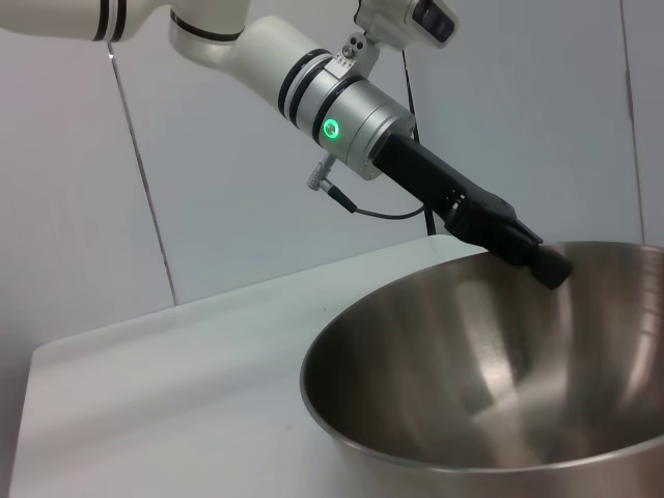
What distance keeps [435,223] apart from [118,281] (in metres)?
0.494

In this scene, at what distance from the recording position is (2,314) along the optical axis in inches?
30.92

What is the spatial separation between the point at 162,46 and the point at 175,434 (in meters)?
0.532

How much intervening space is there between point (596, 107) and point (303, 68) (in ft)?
1.151

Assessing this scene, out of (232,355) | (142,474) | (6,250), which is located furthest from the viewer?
(6,250)

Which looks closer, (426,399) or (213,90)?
(426,399)

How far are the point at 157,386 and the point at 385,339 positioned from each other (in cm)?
27.9

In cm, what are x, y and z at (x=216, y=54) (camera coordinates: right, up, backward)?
(-9.3, 14.9, -48.0)

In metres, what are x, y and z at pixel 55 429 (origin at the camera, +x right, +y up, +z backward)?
(-0.240, -0.151, -0.536)

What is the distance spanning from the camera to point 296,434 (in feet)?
1.475

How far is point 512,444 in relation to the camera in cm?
38.0

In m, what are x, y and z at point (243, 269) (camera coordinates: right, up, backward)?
(-0.138, -0.027, -0.903)

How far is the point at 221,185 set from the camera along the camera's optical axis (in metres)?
0.872

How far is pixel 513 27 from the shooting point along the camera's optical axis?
73.0 cm

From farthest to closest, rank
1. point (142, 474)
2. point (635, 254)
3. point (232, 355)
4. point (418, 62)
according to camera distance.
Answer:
point (418, 62) > point (232, 355) > point (142, 474) > point (635, 254)

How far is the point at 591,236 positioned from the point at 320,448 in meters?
0.442

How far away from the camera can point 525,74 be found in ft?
2.410

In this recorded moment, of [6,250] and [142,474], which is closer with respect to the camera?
[142,474]

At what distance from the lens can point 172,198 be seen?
847 mm

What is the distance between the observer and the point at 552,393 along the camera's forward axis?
39.9 cm

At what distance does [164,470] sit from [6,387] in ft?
1.545

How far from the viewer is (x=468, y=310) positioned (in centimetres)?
42.4

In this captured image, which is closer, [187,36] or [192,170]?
[187,36]
